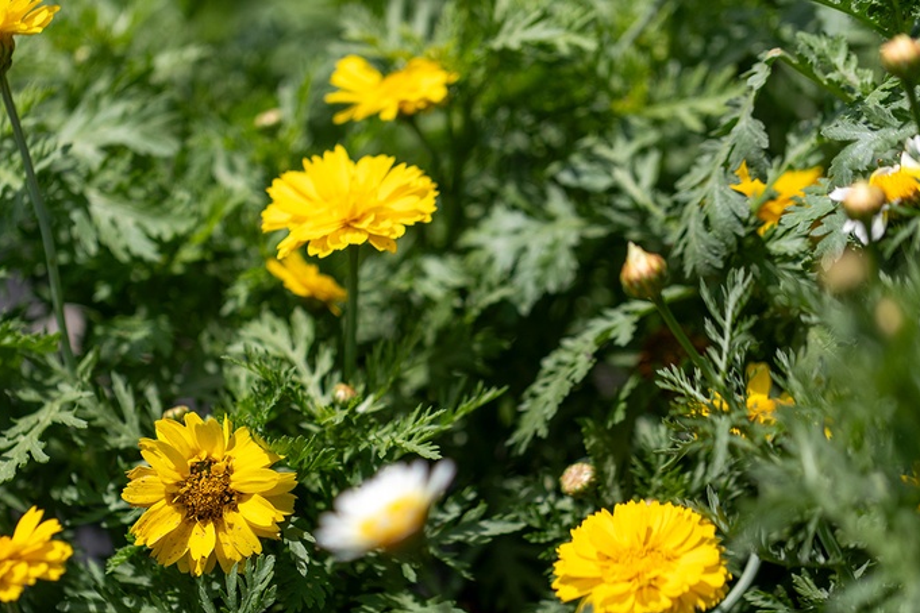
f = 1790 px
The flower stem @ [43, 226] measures 3 mm across.
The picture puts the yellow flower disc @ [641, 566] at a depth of 483 mm.
